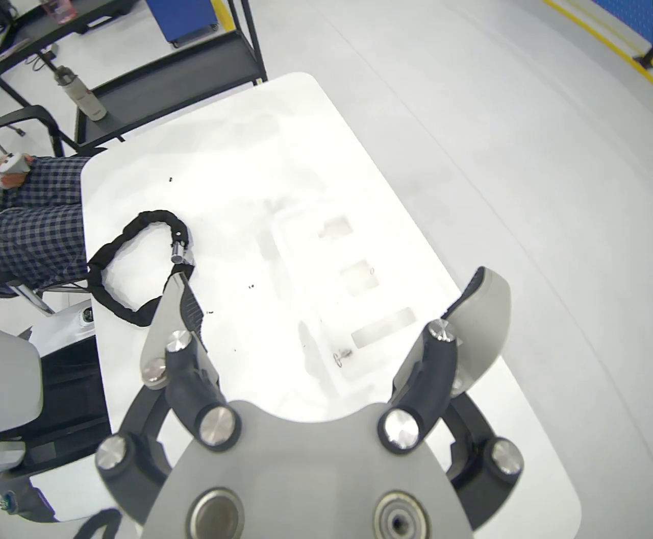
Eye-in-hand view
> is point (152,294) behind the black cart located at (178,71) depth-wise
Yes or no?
no
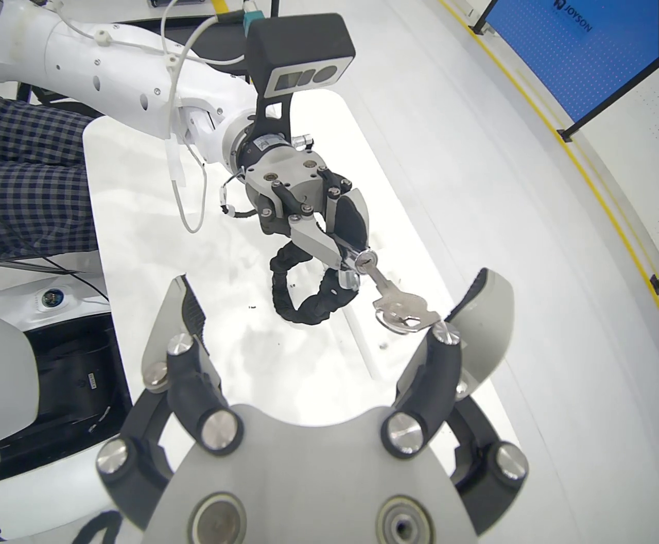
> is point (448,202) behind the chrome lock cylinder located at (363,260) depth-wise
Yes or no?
yes
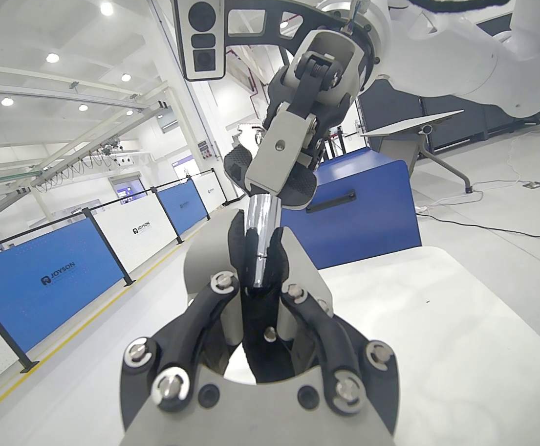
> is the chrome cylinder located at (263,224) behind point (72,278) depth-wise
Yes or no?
no
